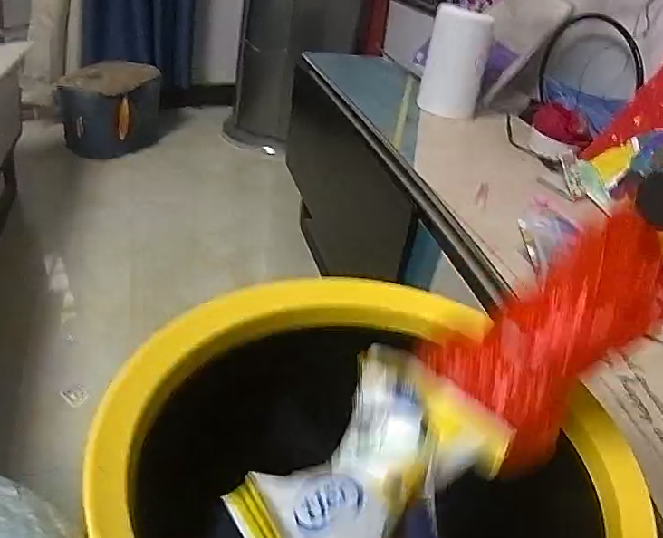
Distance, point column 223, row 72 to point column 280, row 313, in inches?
Around 73.2 inches.
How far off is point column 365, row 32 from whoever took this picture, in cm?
Around 171.1 centimetres.
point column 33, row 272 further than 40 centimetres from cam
Yep.
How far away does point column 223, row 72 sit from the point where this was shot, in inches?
Around 77.4 inches.
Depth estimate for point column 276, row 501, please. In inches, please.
Around 3.8 inches.
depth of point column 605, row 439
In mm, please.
Around 264 millimetres.
